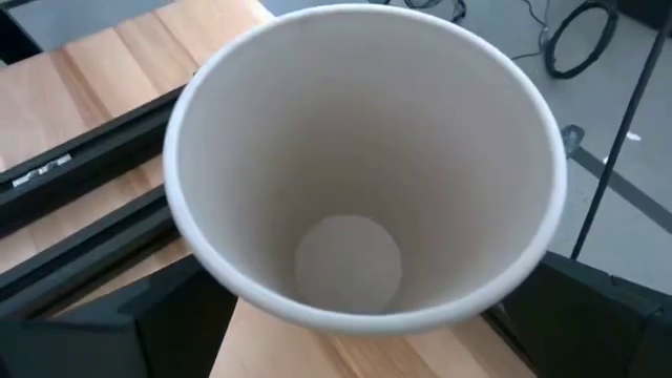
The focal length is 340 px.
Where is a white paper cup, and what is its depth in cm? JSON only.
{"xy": [361, 158], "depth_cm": 11.8}
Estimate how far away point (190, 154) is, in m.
0.07
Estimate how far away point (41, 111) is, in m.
0.21
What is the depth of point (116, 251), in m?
0.15
